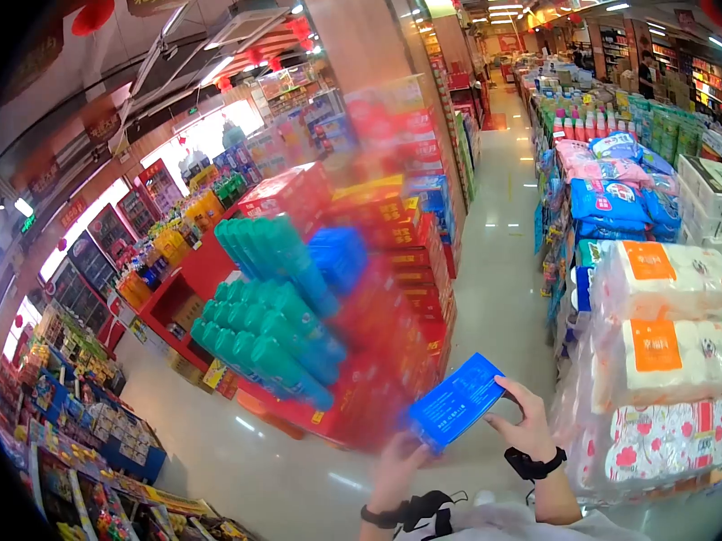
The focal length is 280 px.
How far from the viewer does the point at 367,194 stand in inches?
43.24

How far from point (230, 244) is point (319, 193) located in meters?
0.517

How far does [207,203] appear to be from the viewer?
2.162m

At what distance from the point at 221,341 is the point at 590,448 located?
35.66 inches

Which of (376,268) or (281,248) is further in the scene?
(376,268)

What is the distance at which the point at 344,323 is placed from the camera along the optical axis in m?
0.709

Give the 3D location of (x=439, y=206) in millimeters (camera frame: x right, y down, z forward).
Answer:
(492, -408, 1684)

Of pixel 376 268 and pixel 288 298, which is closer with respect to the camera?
pixel 288 298

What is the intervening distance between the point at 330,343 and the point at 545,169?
5.884 ft

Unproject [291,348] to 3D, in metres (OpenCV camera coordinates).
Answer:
(-0.148, 0.162, 0.556)

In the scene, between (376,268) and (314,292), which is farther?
(376,268)

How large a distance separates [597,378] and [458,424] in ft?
1.529

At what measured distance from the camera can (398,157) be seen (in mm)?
1587

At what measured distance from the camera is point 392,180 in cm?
114.1

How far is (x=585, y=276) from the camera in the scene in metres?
0.712

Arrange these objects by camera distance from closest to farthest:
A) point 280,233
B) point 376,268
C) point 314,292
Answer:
1. point 280,233
2. point 314,292
3. point 376,268

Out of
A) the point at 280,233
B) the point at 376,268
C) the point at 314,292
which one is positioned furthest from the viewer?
the point at 376,268

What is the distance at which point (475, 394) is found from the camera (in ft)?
1.025

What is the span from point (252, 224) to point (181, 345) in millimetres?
2213

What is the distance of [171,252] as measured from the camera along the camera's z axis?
1879mm

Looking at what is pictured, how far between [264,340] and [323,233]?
366 mm

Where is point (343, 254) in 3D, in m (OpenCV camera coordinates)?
(-0.045, -0.042, 0.717)

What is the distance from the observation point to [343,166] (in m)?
1.637
